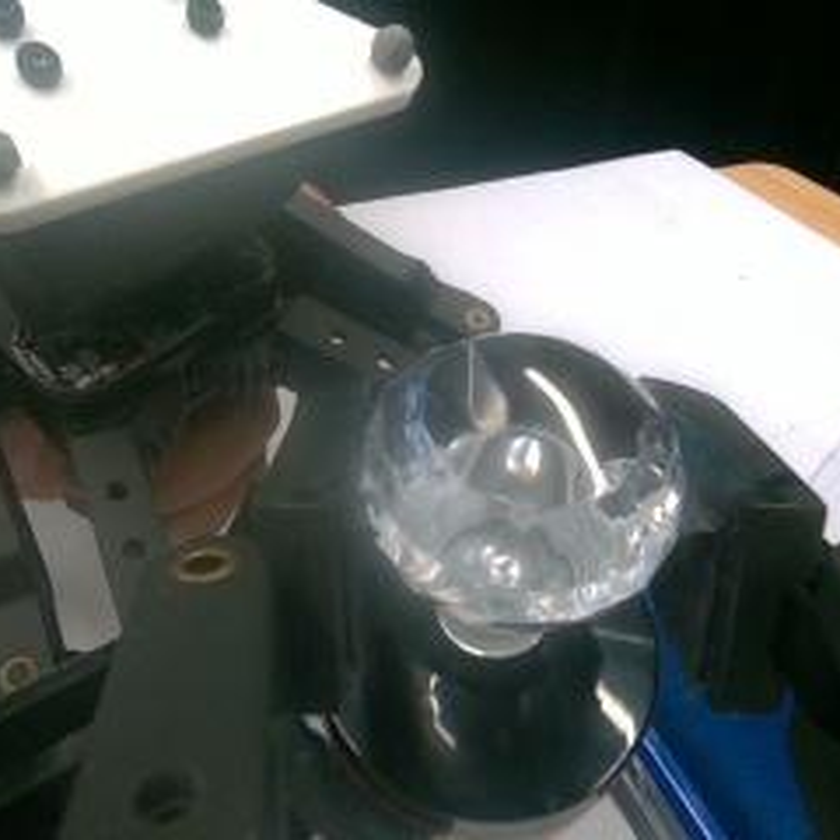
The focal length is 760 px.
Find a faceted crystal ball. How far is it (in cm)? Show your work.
Location: (523, 481)
Endpoints: (380, 536), (663, 423)
Size in pixels = √((663 − 380)² + (536 − 423)²) = 305 px
Physical size ≈ 3.2 cm
Distance = focal length × physical size ÷ size in pixels = 760 × 3.2 ÷ 305 = 8.0 cm
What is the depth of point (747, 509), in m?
0.07
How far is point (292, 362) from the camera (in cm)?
14.8
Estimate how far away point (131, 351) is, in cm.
12.7
